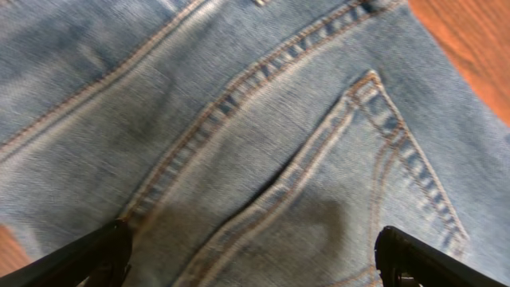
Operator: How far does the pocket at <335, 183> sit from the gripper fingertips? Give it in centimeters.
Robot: 7
